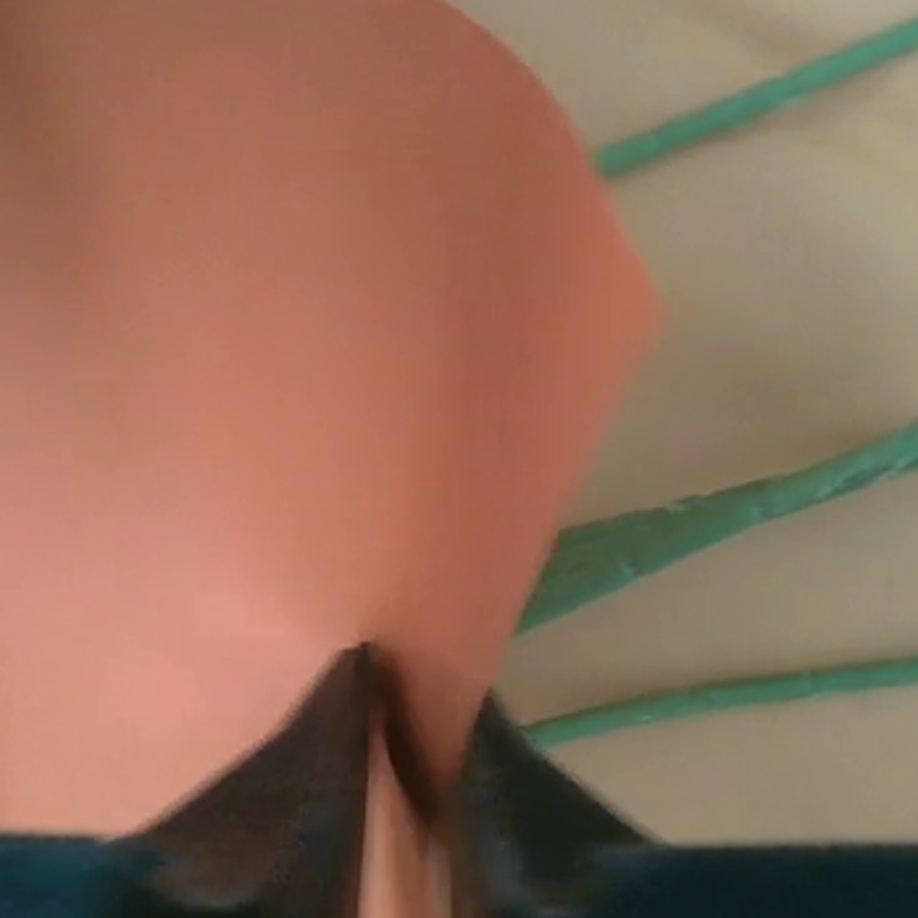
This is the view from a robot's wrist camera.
Along the line the hand is pointing, how far ahead of the fingertips does the paper at pixel (x=232, y=311) lie in centimetres? Use a full sentence.
Answer: Measured along the approach axis, the fingertips are short of the paper at pixel (x=232, y=311) by 6.3cm.
Is the paper at pixel (x=232, y=311) rightward of where the gripper currently is? Reply YES or NO.
Answer: NO
